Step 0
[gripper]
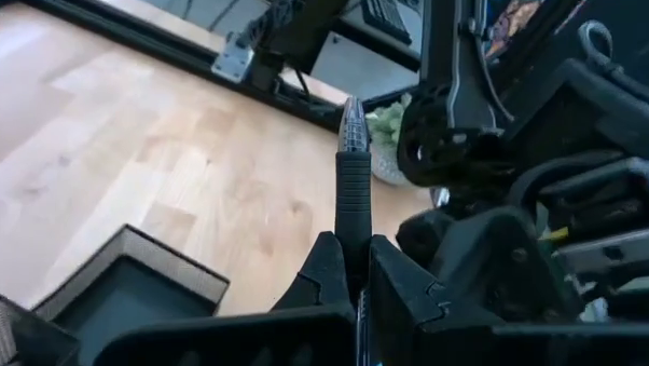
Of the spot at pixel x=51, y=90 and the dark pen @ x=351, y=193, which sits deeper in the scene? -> My answer is the spot at pixel x=51, y=90.
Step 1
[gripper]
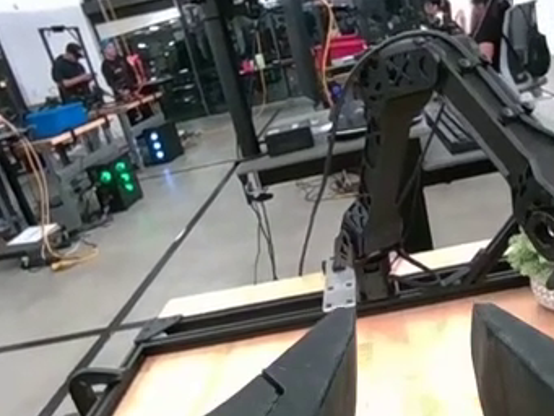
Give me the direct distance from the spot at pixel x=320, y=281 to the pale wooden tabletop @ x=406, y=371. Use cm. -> Straight line: 29.4 centimetres.
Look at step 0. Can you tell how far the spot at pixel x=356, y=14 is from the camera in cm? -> Roughly 100.9 centimetres from the viewpoint.
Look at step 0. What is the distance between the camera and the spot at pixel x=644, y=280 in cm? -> It's 12.3 centimetres away.
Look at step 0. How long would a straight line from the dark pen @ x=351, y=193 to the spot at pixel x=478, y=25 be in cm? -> Somewhere around 23.5 centimetres.
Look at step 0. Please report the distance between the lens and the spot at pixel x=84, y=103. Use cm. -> That's 43.4 centimetres.
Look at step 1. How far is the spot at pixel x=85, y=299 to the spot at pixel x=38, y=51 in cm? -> Straight line: 304.3 centimetres.
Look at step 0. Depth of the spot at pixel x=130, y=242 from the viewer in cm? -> Maybe 31.0 centimetres.
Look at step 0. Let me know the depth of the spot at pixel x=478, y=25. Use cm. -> The depth is 26.7 centimetres.
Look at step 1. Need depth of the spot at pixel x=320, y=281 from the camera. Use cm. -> Around 89.4 centimetres.
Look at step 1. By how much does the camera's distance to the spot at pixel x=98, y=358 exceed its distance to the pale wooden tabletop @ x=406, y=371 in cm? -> 204.2 centimetres behind.
